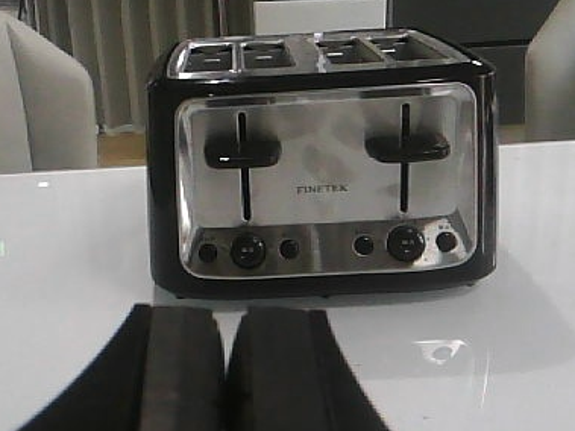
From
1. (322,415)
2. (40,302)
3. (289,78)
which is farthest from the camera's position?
(40,302)

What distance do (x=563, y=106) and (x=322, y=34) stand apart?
1149 mm

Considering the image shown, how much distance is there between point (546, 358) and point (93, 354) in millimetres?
297

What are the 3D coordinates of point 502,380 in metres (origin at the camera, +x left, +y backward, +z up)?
(-0.130, -0.470, -0.100)

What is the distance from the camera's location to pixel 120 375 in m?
0.096

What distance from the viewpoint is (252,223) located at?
54.5 cm

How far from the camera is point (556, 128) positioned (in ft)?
5.574

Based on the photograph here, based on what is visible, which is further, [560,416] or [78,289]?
[78,289]

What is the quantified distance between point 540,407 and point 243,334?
1.245 ft

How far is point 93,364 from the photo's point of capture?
0.323 feet

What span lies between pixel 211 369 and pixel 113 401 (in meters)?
0.016

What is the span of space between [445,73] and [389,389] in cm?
21.6

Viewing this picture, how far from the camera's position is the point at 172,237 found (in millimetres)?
541

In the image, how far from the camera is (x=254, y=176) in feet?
1.742

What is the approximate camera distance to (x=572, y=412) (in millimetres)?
441

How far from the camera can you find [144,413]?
8.9 centimetres

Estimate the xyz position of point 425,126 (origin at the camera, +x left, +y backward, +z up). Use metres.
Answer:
(-0.096, -0.528, 0.062)

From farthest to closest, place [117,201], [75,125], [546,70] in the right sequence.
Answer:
1. [546,70]
2. [75,125]
3. [117,201]

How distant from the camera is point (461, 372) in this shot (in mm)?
478

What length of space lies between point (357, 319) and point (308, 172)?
0.112 meters

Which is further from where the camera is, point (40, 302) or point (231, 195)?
point (40, 302)

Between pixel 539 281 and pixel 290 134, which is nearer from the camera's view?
pixel 290 134

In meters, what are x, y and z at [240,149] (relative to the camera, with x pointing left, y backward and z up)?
(0.033, -0.515, 0.046)
